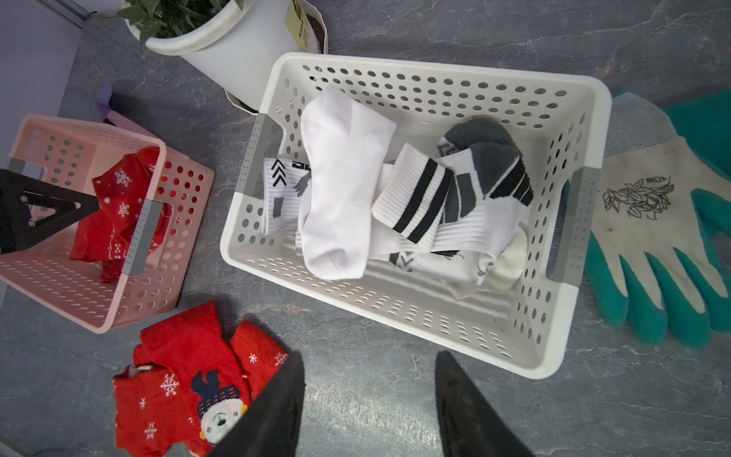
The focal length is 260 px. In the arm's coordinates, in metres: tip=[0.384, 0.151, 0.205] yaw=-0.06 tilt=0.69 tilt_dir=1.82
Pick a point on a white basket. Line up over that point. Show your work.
White basket: at (435, 328)
Where the gripper would land: (403, 318)
Gap right in the image ~ 0.023 m
Gap up in the image ~ -0.008 m
Image right, in the arm's axes = (cos(yaw), sin(yaw)) = (cos(-0.06), sin(-0.06)) = (0.998, -0.060)
Image up, in the arm's axes = (-sin(yaw), cos(yaw)) = (0.060, 0.998)
Move = gap right * image right + gap up * image up = 0.023 * (0.998, -0.060) + (-0.008) * (0.060, 0.998) = (0.022, -0.009) m
New position = tip + move = (0.384, 0.151) + (0.022, -0.009) = (0.406, 0.142) m
Length of the move = sqrt(0.022**2 + (-0.009)**2) = 0.024 m
Lined up already (within 0.02 m)? 0.024 >= 0.02, so no
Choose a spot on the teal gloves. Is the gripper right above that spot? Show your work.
Teal gloves: at (652, 221)
Where the gripper would land: (403, 318)
Gap right in the image ~ 0.203 m
Gap up in the image ~ 0.072 m
Image right, in the arm's axes = (cos(yaw), sin(yaw)) = (cos(-0.06), sin(-0.06)) = (0.998, -0.060)
Image up, in the arm's axes = (-sin(yaw), cos(yaw)) = (0.060, 0.998)
Move = gap right * image right + gap up * image up = 0.203 * (0.998, -0.060) + 0.072 * (0.060, 0.998) = (0.207, 0.060) m
New position = tip + move = (0.384, 0.151) + (0.207, 0.060) = (0.591, 0.211) m
Length of the move = sqrt(0.207**2 + 0.060**2) = 0.216 m
Lined up (within 0.02 m)? 0.216 >= 0.02, so no
